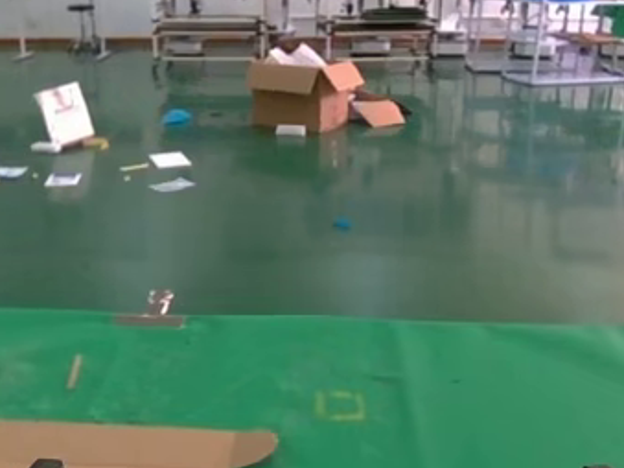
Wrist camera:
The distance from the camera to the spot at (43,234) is 2.87 meters.
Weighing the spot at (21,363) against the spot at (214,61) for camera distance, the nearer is the spot at (21,363).
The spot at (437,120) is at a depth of 4.79 meters.
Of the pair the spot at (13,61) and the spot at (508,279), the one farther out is the spot at (13,61).
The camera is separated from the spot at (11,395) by 0.61 meters.
